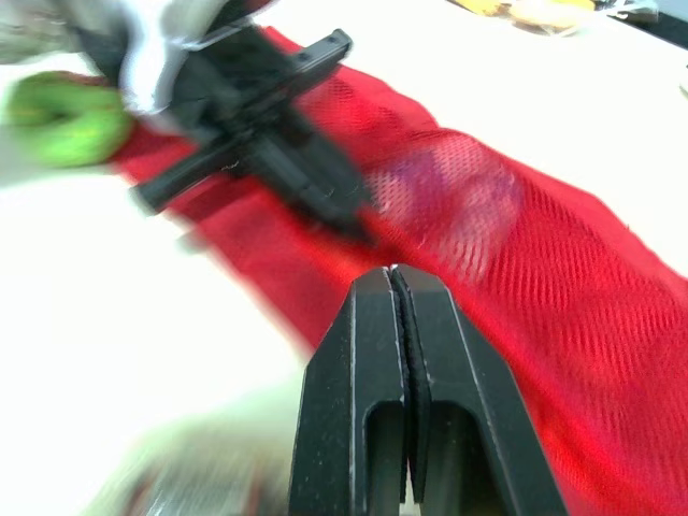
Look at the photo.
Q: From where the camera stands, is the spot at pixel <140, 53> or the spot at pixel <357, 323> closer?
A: the spot at pixel <357, 323>
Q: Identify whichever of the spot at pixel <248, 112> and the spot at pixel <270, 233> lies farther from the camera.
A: the spot at pixel <270, 233>
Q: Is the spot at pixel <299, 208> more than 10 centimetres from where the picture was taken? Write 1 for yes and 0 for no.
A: 1
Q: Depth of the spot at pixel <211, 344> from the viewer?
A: roughly 16.7 centimetres
